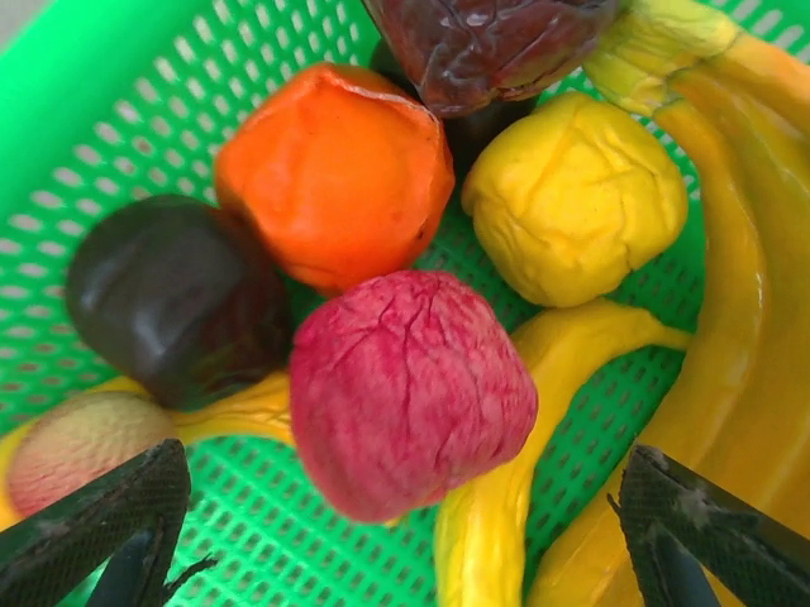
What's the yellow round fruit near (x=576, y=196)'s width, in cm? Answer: About 6.2 centimetres
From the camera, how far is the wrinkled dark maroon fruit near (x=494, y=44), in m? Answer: About 0.110 metres
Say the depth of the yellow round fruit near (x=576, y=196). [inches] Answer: About 5.8 inches
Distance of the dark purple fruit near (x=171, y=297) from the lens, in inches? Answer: About 5.1 inches
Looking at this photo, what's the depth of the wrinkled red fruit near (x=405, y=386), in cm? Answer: About 11.4 centimetres
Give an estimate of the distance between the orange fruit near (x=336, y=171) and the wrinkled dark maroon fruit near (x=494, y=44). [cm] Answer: About 5.3 centimetres
